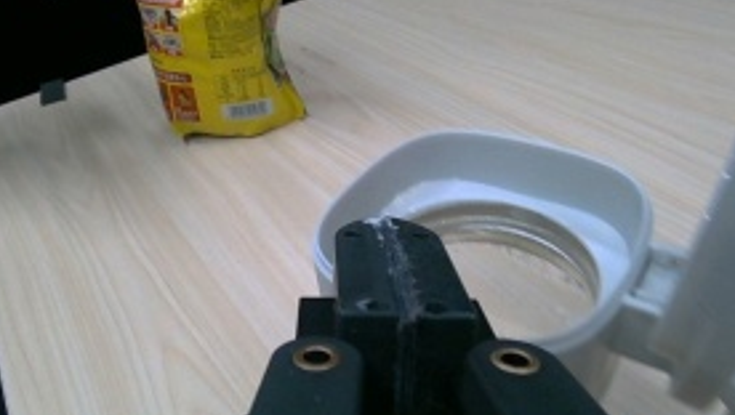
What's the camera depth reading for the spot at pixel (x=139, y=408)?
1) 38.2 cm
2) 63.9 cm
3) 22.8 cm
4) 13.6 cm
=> 3) 22.8 cm
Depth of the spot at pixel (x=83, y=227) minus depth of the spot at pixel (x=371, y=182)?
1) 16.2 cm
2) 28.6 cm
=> 1) 16.2 cm
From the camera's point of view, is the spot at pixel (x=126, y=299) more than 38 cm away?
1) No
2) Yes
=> 1) No
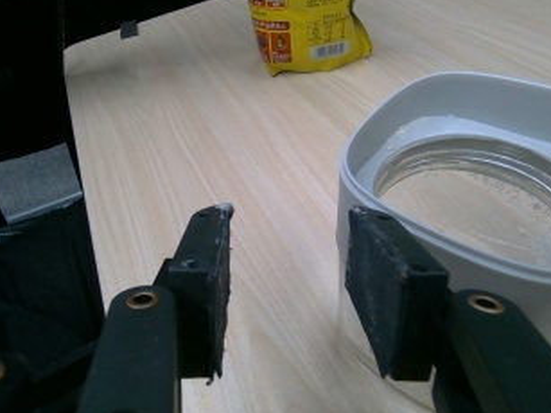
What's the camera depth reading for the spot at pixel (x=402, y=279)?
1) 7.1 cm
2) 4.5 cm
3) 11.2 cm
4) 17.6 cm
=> 1) 7.1 cm
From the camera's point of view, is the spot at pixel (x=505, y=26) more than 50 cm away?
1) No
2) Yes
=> 1) No
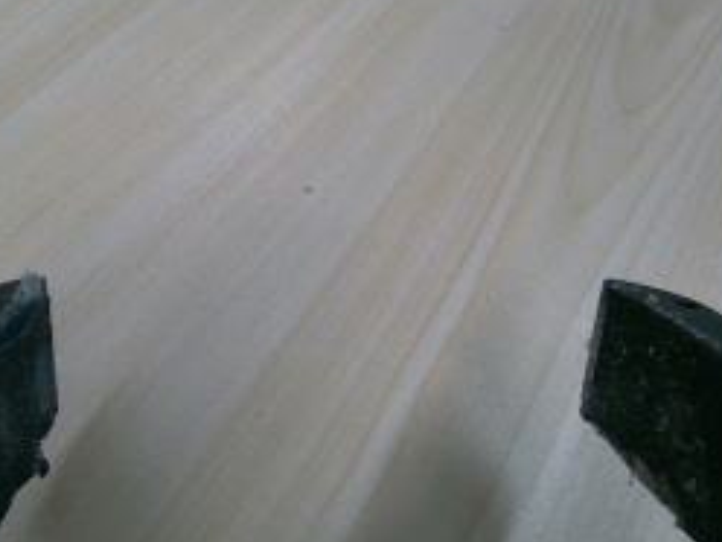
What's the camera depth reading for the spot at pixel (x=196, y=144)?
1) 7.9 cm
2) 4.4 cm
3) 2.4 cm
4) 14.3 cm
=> 4) 14.3 cm
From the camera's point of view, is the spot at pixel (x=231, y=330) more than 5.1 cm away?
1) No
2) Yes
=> 2) Yes
